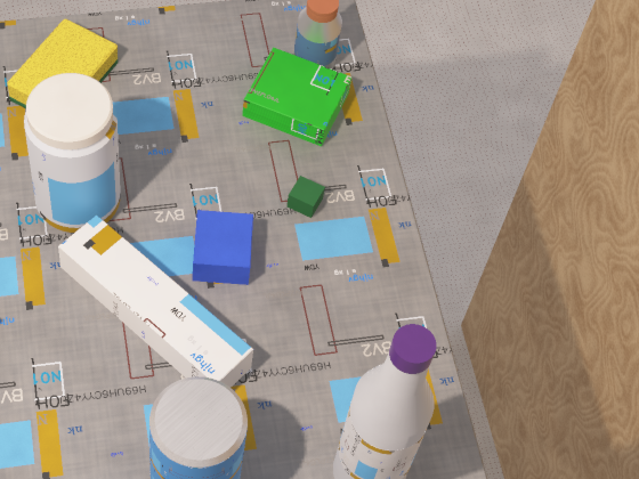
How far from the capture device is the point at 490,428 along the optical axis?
6.792 feet

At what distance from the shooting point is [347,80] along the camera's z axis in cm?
128.7

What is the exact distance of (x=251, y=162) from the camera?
1259 mm

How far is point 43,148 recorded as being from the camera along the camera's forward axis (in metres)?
1.092

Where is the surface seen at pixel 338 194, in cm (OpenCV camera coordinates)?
(1.8, -4.2, 125.0)

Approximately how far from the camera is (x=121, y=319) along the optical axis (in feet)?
3.786

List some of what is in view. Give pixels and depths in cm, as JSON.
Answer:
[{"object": "bottle", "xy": [318, 29], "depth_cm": 126.5}, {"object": "can", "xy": [196, 445], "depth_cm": 98.6}, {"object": "block", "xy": [306, 196], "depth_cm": 122.1}]

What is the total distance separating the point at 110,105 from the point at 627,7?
0.611 meters

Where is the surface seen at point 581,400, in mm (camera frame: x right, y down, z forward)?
(326, 202, 1685)

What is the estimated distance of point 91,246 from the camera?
1149 millimetres

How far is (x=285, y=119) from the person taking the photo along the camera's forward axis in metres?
1.262

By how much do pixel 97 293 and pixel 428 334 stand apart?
0.357 metres

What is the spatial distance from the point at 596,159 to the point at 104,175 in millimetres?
653

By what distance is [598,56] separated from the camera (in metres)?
1.513
